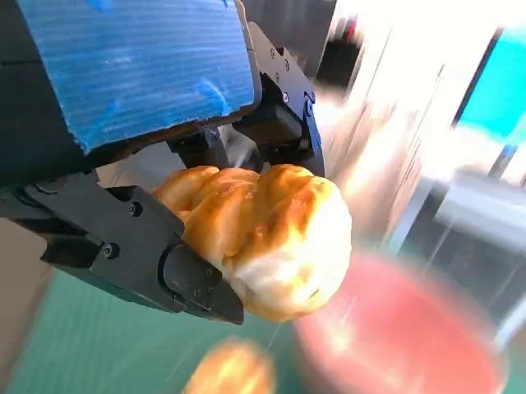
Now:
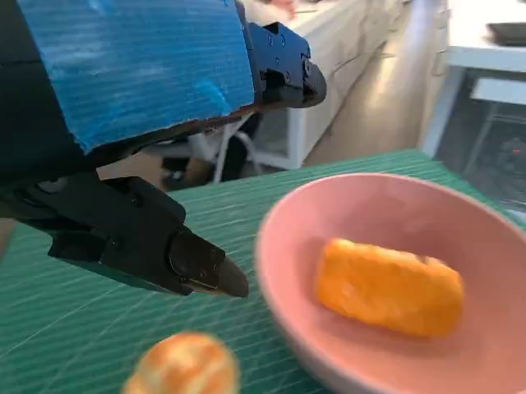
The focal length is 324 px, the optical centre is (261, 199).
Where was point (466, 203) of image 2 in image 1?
[436, 299]
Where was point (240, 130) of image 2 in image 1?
hidden
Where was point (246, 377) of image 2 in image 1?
out of view
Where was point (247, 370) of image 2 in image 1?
out of view
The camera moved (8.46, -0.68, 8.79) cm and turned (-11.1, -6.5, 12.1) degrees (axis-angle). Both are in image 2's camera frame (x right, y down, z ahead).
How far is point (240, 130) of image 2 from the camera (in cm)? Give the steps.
Same point in image 1: hidden, so can't triangulate
Depth ≈ 114.1 cm
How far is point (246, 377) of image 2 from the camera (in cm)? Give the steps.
Same point in image 1: out of view, so can't triangulate
Depth ≈ 24.4 cm
